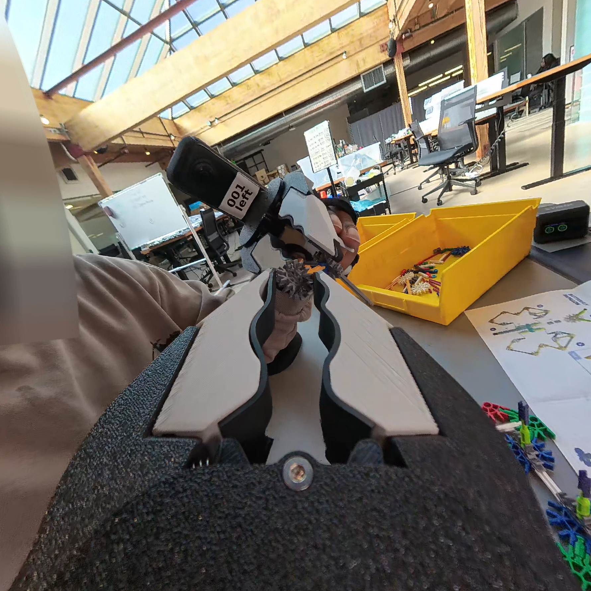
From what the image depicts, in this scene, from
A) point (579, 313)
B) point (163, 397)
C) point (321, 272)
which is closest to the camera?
point (163, 397)

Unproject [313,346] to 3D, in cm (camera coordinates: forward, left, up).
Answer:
(51.1, -3.4, -9.7)

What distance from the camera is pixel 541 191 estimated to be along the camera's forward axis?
248.4 centimetres

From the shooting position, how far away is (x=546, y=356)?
31.4 centimetres

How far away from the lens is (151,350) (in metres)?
0.389

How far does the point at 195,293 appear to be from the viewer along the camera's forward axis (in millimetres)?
465

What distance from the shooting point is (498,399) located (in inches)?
11.50

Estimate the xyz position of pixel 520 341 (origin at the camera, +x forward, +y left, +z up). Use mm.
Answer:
(346, -295, -61)

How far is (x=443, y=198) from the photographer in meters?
3.467

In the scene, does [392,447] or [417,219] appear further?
[417,219]

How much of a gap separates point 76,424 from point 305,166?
10.082 feet

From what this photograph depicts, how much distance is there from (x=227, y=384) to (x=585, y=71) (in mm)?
6916

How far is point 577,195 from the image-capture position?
214.8 centimetres

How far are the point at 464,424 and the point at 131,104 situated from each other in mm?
6562

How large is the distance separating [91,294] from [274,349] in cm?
26.7

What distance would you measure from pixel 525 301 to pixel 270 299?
463 mm

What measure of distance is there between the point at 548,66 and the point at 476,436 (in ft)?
23.698

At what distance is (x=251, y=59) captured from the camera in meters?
4.516

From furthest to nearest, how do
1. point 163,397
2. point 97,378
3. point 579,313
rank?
point 579,313 → point 97,378 → point 163,397

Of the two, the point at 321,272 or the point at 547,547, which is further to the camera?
the point at 321,272

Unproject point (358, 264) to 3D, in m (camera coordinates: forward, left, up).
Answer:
(0.564, -0.133, 0.065)

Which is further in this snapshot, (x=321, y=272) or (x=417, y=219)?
(x=417, y=219)

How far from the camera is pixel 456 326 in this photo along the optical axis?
418 millimetres
